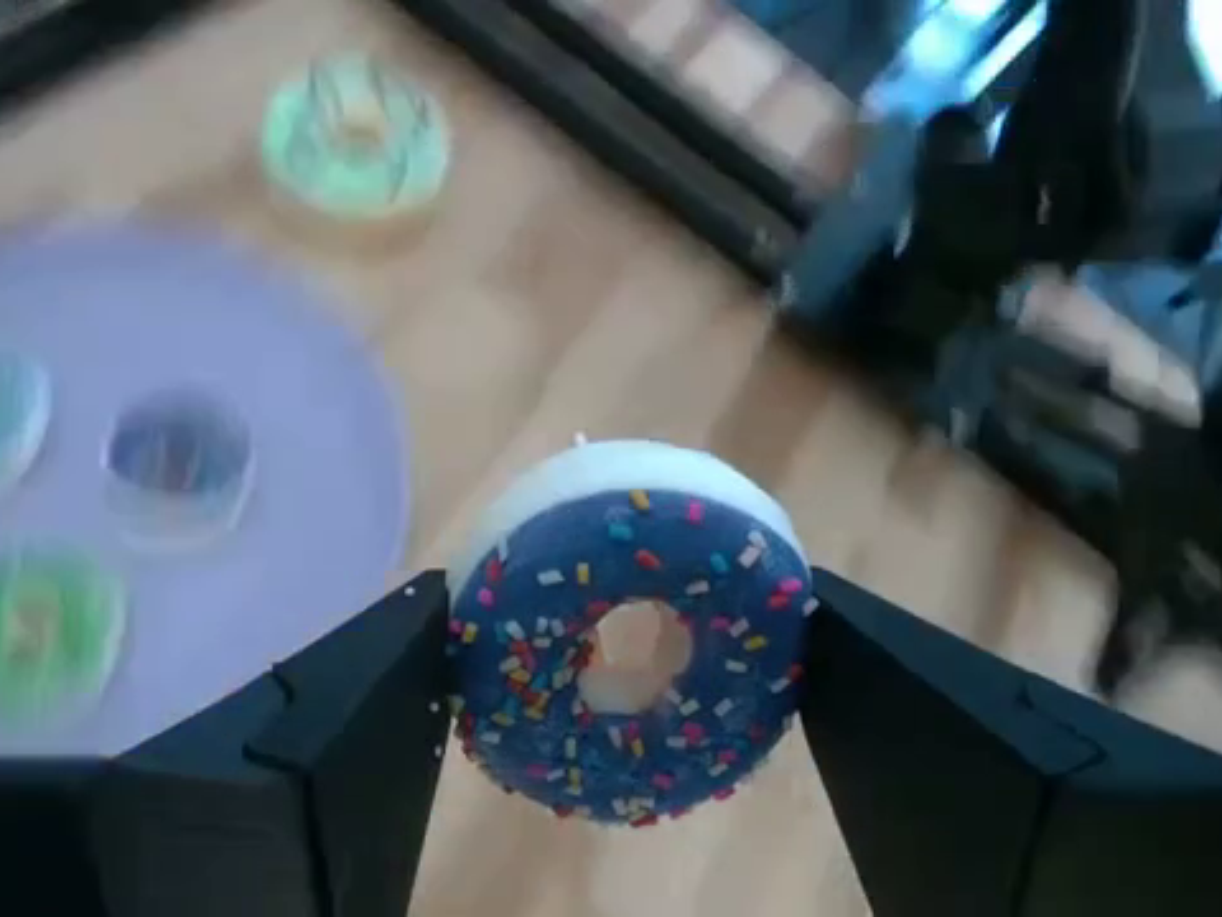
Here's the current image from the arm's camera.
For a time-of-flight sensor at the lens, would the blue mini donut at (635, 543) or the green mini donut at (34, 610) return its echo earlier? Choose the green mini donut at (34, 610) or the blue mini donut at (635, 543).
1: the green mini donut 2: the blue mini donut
2: the blue mini donut
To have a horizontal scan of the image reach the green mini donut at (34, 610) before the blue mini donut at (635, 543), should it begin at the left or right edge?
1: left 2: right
1: left
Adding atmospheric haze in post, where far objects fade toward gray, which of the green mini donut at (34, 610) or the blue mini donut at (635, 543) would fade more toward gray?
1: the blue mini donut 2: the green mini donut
2: the green mini donut
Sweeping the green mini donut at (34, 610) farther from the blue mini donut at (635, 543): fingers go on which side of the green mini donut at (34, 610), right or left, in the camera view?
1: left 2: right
2: right
